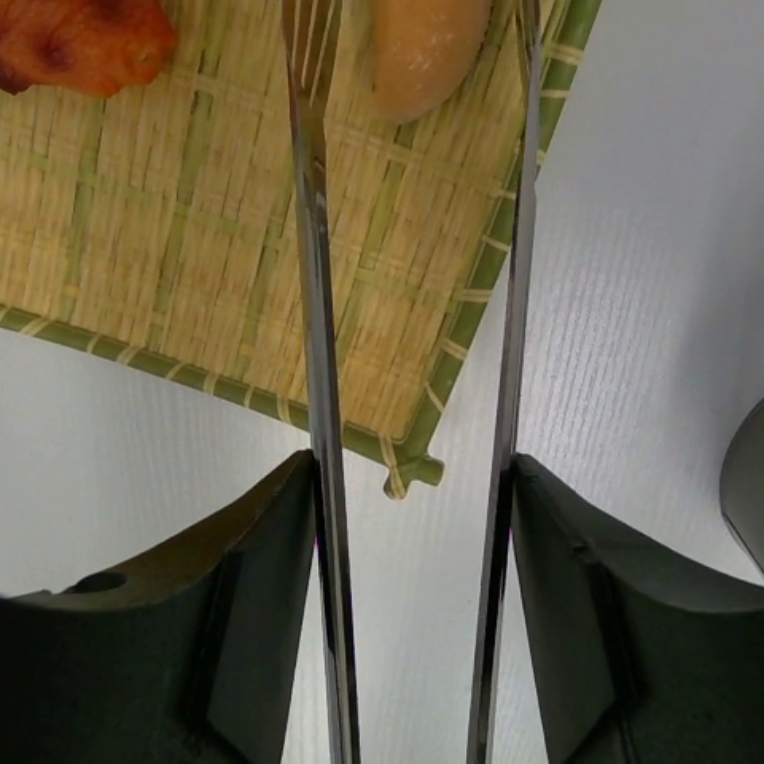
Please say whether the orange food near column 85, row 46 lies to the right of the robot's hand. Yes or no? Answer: No.
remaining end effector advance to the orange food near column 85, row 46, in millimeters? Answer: 114 millimeters.
